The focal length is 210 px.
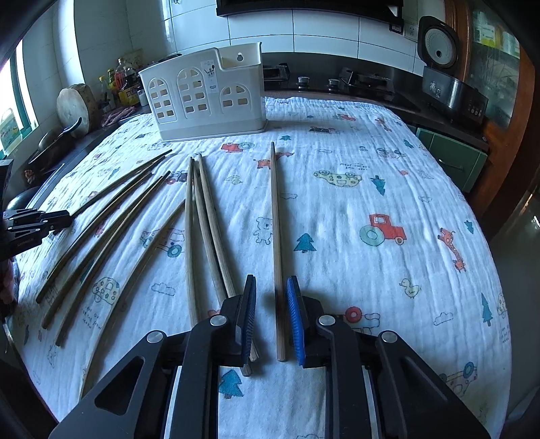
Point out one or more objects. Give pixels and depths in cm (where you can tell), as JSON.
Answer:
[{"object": "holder", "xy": [203, 95], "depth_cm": 24.4}, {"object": "rice cooker", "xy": [439, 44]}, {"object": "single chopstick", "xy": [276, 233], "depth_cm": 15.9}, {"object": "stove", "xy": [358, 84], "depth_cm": 61.0}]

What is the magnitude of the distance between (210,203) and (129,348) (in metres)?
0.141

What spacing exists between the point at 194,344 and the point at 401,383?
7.0 cm

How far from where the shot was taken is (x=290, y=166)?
220 millimetres

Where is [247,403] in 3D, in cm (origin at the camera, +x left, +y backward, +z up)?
(1.2, -8.7, -9.7)

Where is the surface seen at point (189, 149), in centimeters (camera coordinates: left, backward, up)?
(11.6, -27.4, 11.8)

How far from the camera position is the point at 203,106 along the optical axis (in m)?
0.259

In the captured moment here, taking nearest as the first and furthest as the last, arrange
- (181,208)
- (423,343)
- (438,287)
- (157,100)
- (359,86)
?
(423,343) → (438,287) → (181,208) → (157,100) → (359,86)

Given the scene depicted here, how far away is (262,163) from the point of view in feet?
0.747

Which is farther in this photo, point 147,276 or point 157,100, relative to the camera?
point 157,100

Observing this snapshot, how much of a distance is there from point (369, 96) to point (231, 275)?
0.738m

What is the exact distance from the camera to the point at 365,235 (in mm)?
156

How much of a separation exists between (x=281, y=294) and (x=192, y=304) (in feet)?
0.197

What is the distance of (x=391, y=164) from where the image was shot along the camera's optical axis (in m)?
0.224

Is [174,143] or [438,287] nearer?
[438,287]

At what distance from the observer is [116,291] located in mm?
134

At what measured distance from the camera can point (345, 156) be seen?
0.235 meters

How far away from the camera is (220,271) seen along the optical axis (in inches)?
5.57
